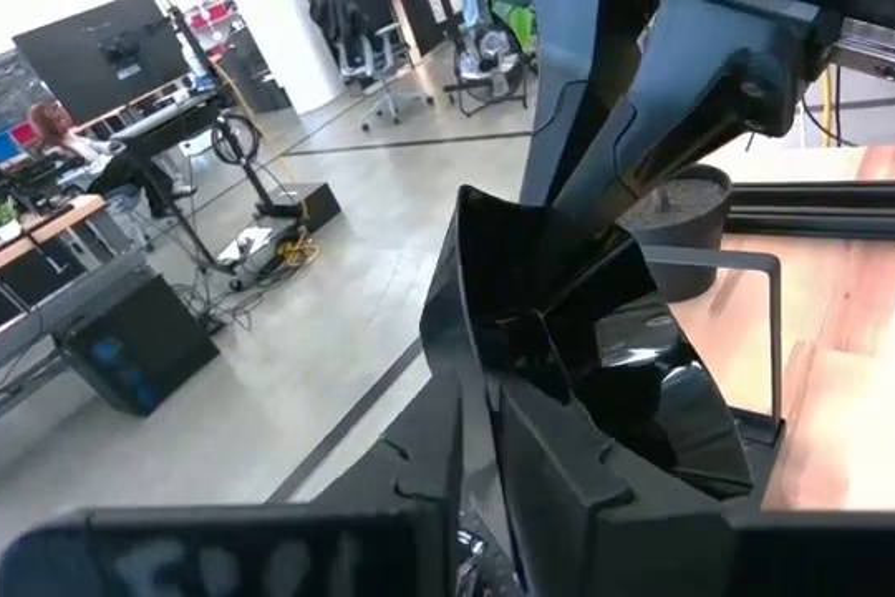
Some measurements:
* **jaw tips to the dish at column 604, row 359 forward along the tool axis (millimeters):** 55
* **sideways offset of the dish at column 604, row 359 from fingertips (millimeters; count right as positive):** +43
